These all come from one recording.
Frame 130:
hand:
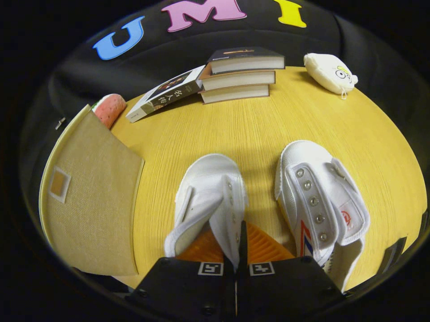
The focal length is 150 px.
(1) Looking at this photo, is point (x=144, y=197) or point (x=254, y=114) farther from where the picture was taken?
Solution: point (x=254, y=114)
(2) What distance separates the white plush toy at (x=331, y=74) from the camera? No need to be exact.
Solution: 220 mm
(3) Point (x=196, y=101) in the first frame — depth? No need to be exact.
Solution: 373 mm
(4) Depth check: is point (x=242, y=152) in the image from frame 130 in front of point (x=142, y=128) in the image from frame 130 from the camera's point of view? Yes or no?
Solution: yes
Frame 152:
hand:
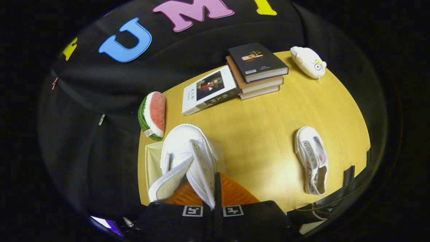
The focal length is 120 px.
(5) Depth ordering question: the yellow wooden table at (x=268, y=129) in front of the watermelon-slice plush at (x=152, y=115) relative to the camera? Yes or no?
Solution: yes
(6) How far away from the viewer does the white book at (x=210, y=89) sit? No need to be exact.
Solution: 479 mm
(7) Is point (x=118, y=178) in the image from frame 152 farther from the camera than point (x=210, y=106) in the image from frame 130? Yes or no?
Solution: yes
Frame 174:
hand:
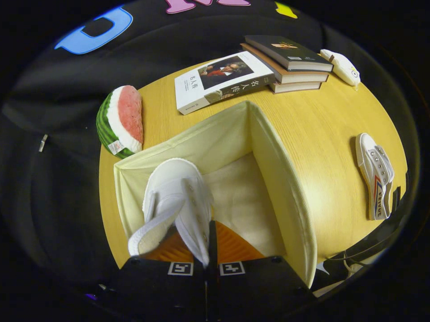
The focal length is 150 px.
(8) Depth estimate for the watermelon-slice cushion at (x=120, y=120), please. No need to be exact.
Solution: 314 mm
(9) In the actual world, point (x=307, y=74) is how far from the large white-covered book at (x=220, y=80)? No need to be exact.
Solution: 230 mm
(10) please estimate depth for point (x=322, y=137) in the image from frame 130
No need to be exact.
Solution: 200 mm
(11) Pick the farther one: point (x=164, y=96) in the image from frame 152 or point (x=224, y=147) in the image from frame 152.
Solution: point (x=164, y=96) in the image from frame 152
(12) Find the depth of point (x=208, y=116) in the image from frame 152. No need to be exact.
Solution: 498 mm
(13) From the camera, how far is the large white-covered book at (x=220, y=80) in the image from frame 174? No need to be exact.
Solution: 318 mm
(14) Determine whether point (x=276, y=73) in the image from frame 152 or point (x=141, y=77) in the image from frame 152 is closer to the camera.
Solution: point (x=276, y=73) in the image from frame 152
